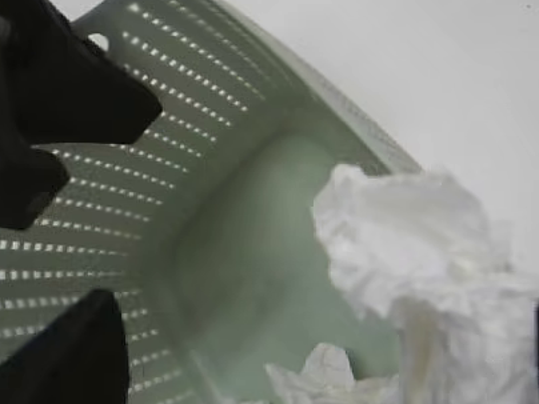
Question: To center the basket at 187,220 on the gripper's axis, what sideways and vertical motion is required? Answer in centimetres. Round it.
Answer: 6cm left / 7cm down

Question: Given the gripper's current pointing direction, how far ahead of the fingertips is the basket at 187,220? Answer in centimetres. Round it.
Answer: about 20cm

